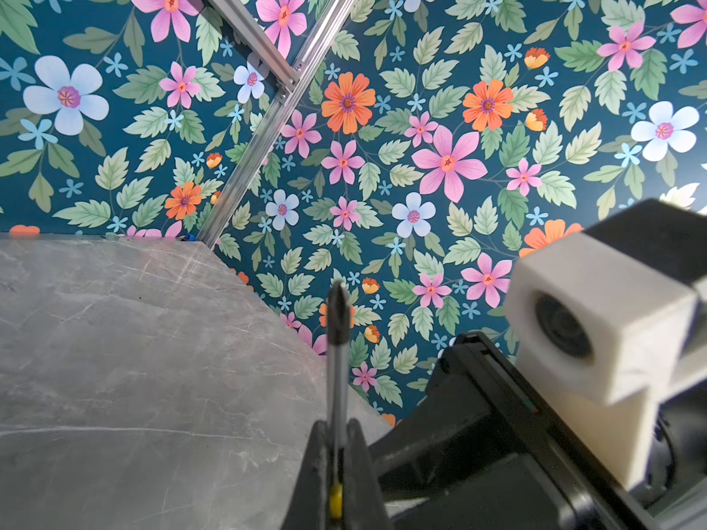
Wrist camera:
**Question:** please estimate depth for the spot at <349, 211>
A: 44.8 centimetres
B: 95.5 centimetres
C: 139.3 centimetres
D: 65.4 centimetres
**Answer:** D: 65.4 centimetres

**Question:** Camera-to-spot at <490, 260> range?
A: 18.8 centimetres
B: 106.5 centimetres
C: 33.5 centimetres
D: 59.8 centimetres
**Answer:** D: 59.8 centimetres

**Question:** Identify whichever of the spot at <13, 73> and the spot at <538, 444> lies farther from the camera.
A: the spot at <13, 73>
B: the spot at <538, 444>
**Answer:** A: the spot at <13, 73>

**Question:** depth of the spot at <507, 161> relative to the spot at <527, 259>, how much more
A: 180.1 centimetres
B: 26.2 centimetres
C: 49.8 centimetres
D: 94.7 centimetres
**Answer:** C: 49.8 centimetres

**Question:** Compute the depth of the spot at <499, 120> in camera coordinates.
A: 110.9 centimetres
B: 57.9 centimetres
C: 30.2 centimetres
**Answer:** B: 57.9 centimetres

